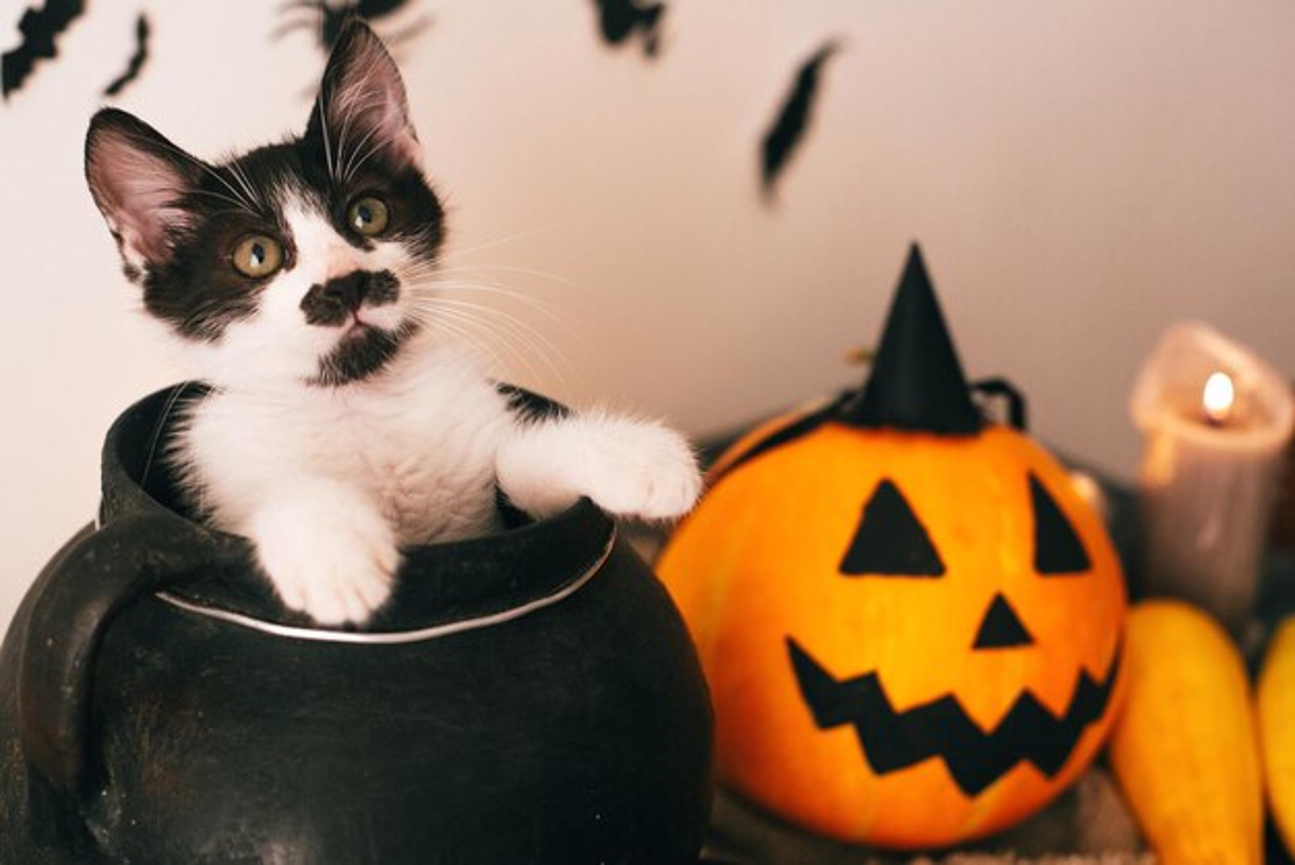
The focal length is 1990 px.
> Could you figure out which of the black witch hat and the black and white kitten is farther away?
The black witch hat.
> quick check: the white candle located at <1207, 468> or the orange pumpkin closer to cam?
The orange pumpkin.
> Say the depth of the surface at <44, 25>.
Approx. 58.5cm.
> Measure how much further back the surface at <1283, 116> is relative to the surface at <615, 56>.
Approx. 16.8cm.
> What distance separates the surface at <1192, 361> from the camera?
Approx. 77.4cm.
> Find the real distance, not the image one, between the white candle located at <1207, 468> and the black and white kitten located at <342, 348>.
Approx. 35.2cm.
